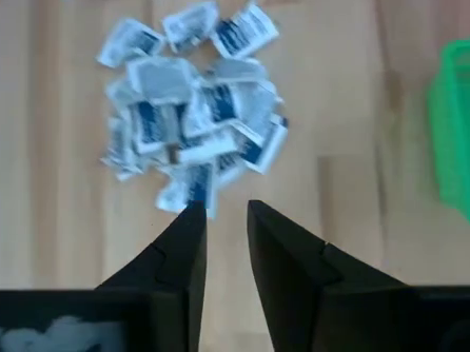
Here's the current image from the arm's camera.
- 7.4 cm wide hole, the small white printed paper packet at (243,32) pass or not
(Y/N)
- Y
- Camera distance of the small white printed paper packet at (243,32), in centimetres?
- In camera coordinates, the small white printed paper packet at (243,32) has a depth of 28.0 cm.
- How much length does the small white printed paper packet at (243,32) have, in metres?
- Taking its longest dimension, the small white printed paper packet at (243,32) measures about 0.049 m.
